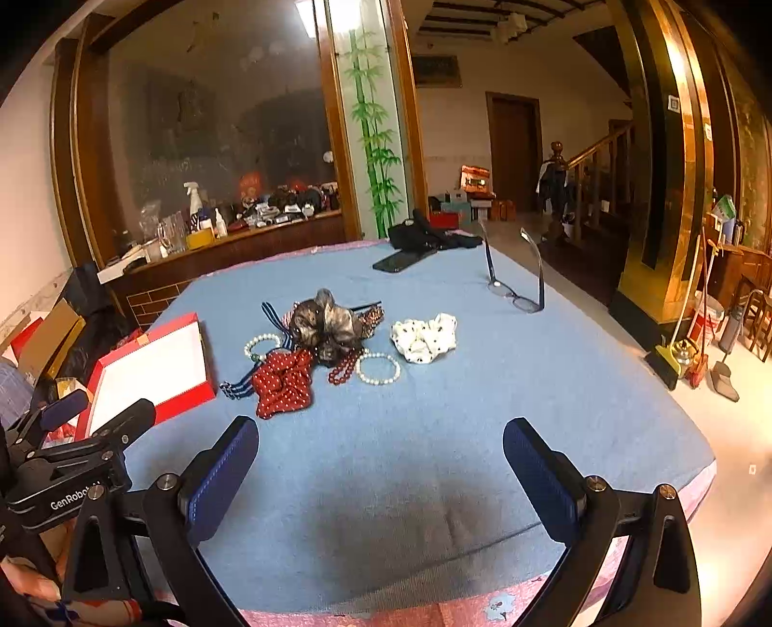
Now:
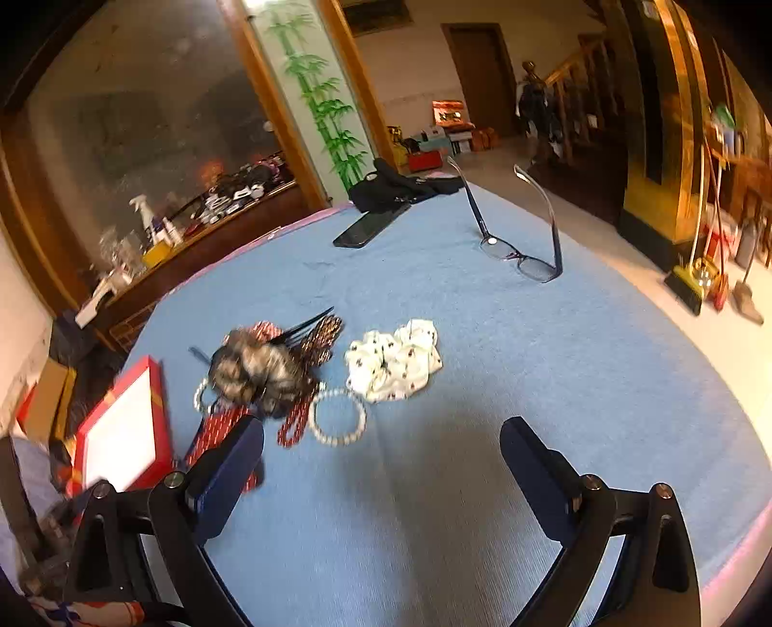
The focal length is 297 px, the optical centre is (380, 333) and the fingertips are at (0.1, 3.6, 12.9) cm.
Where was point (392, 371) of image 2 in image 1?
[425, 339]
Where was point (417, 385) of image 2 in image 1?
[442, 350]
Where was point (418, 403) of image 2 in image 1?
[438, 365]
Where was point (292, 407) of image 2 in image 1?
[342, 359]
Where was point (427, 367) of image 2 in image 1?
[450, 340]
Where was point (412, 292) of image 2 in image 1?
[435, 306]
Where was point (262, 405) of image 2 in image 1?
[319, 354]
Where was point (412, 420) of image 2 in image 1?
[435, 374]
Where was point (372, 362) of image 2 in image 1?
[412, 333]
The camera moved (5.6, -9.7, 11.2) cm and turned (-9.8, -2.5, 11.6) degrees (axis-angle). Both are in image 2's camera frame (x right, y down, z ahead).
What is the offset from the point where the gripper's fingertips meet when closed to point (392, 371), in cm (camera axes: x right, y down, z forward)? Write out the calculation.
Match in image 1: (425, 339)
Lens distortion: small
Without the rotation = (425, 339) rotated by (9.8, 2.5, -11.6) degrees = (434, 277)
Shift in y = 277 - 371 = -94 px
Pixels from centre = 277 - 333 = -56 px
Depth = (focal length × move down - pixels from centre × move ahead) / shift = (297 × (-9.7) - (-56) × 11.2) / (-94) = (-2880.9 - (-627.2)) / (-94) = -2253.7 / (-94) = 24.0 cm
Right of the camera = (x - centre x) × depth / focal length = (392 - 380) × 24.0 / 297 = 1.0 cm
Down from the camera = (y - centre y) × depth / focal length = (371 - 333) × 24.0 / 297 = 3.1 cm
Offset = (right, down, depth) - fingertips = (1.0, 3.1, 24.0) - (0.1, 3.6, 12.9) = (0.9, -0.5, 11.1) cm
Between the fingers? no
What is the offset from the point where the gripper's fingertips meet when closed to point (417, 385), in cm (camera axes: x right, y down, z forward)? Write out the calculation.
Match in image 1: (442, 350)
Lens distortion: small
Without the rotation = (442, 350) rotated by (9.8, 2.5, -11.6) degrees = (453, 285)
Shift in y = 285 - 385 = -100 px
Pixels from centre = 285 - 333 = -48 px
Depth = (focal length × move down - pixels from centre × move ahead) / shift = (297 × (-9.7) - (-48) × 11.2) / (-100) = (-2880.9 - (-537.6)) / (-100) = -2343.3 / (-100) = 23.4 cm
Right of the camera = (x - centre x) × depth / focal length = (417 - 380) × 23.4 / 297 = 2.9 cm
Down from the camera = (y - centre y) × depth / focal length = (385 - 333) × 23.4 / 297 = 4.1 cm
Offset = (right, down, depth) - fingertips = (2.9, 4.1, 23.4) - (0.1, 3.6, 12.9) = (2.8, 0.5, 10.5) cm
Between the fingers? no
